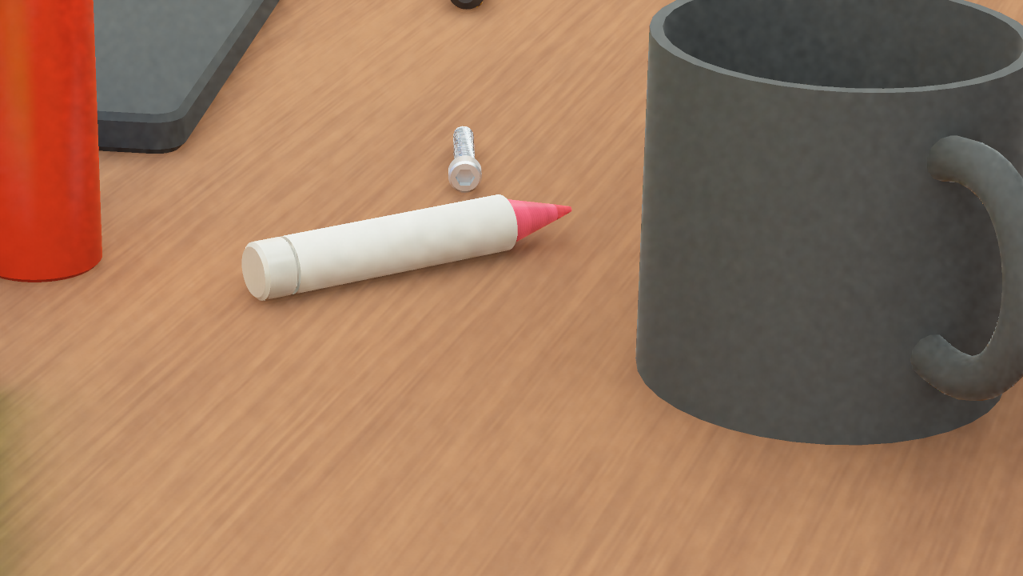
measured depth of the marker near (x=391, y=244) (cm): 70
measured depth of the mug near (x=832, y=216) (cm): 60
measured depth of the bolt near (x=464, y=162) (cm): 77
